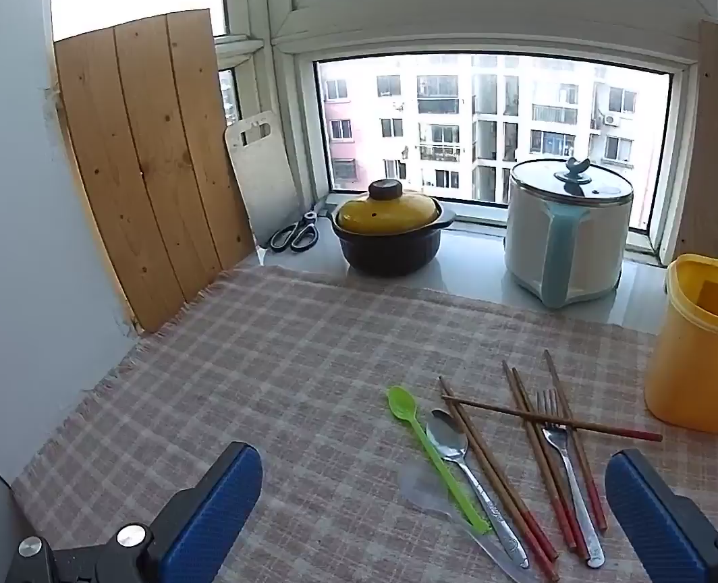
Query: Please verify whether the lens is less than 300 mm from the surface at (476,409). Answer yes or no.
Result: No
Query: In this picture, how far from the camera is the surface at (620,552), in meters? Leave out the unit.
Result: 0.225
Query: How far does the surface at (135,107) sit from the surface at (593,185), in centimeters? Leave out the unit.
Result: 61.8
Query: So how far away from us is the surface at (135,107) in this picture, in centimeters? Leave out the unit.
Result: 47.6
